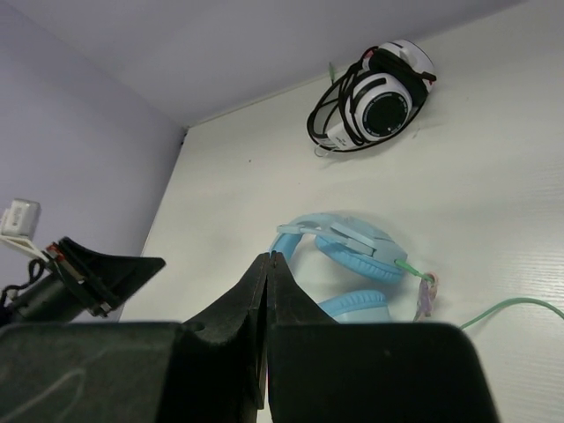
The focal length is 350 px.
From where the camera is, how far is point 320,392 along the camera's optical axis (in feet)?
0.10

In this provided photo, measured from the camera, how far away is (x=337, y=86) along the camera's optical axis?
0.61 metres

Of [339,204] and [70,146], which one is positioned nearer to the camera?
[339,204]

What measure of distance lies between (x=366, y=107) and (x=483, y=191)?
0.18 m

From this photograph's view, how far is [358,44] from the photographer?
2.054 ft

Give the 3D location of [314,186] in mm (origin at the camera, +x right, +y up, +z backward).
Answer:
(51, 46, -582)

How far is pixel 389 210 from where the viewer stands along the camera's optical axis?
18.70 inches

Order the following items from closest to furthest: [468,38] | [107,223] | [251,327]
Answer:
[251,327]
[468,38]
[107,223]

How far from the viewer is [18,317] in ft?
1.13

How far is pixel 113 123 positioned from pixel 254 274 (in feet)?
2.97

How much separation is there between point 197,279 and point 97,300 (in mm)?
300

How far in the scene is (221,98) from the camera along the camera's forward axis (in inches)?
33.89

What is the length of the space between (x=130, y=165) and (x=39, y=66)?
0.28m

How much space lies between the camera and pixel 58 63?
789 mm

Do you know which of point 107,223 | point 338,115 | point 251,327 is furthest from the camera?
point 107,223

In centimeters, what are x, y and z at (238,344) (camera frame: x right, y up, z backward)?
(-0.6, -1.7, -4.4)

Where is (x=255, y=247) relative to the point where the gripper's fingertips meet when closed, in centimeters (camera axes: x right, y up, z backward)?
(-4.5, -3.8, -45.8)

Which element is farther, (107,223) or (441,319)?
(107,223)

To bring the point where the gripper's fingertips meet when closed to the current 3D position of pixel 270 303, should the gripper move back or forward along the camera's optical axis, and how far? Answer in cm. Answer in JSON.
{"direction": "back", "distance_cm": 6.0}

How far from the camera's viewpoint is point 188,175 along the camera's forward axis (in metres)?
0.86

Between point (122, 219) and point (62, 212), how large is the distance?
0.454ft

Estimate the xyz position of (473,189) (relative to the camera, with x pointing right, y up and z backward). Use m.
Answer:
(0.229, 0.030, -0.416)

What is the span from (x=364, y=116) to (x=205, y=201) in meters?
0.42

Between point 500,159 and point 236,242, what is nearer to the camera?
point 500,159

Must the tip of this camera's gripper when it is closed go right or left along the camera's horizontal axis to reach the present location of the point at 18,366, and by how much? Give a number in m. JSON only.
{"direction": "left", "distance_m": 0.019}

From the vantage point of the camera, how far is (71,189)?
79.7cm

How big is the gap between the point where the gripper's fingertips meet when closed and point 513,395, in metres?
0.31
